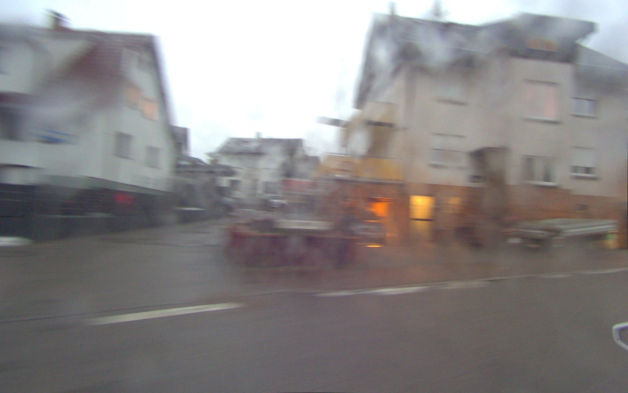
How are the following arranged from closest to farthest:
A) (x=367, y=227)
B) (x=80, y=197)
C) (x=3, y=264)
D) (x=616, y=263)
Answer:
(x=3, y=264)
(x=616, y=263)
(x=80, y=197)
(x=367, y=227)

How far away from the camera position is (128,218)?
462 inches

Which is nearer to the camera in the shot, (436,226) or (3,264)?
(3,264)

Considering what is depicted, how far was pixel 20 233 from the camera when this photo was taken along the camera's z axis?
325 inches

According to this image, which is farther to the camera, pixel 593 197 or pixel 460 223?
pixel 593 197

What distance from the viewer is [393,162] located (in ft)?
46.3

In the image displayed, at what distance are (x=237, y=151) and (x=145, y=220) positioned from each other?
26.7 metres

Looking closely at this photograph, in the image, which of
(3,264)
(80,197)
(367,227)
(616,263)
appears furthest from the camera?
(367,227)

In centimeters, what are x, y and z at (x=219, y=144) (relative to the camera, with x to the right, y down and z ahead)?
(-1184, -631, 3931)

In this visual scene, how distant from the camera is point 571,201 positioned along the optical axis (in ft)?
46.8

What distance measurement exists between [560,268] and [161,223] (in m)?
13.6

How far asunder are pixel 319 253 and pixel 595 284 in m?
5.63

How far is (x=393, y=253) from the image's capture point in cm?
953

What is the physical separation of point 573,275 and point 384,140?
36.0 ft

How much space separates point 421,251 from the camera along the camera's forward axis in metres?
10.1

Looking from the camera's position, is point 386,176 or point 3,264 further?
point 386,176

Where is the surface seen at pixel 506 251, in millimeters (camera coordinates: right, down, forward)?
(6111, 1625, 10358)

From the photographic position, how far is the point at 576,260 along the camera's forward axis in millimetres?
9088

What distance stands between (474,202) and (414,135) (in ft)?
13.1

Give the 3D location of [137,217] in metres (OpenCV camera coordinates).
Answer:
(-6.80, 0.69, 12.28)

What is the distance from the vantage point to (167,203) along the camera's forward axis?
47.1ft

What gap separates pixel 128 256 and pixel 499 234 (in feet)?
34.8

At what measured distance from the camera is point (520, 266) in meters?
7.92
